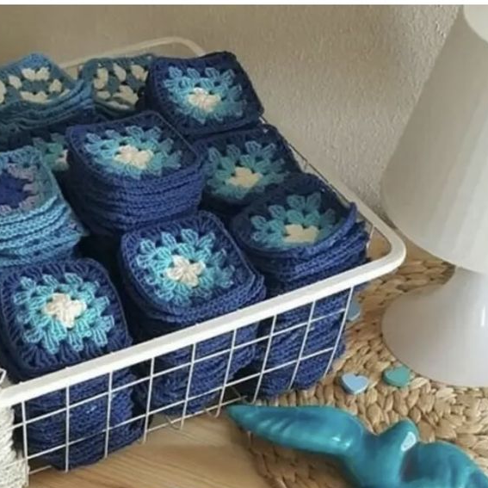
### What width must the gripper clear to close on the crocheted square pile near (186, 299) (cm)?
The span of the crocheted square pile near (186, 299) from edge to edge is 8.4 cm.

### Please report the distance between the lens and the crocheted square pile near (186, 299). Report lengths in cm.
Along the camera's viewing axis, the crocheted square pile near (186, 299) is 102.9 cm out.

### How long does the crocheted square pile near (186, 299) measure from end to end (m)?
The estimate for the length of the crocheted square pile near (186, 299) is 0.118 m.

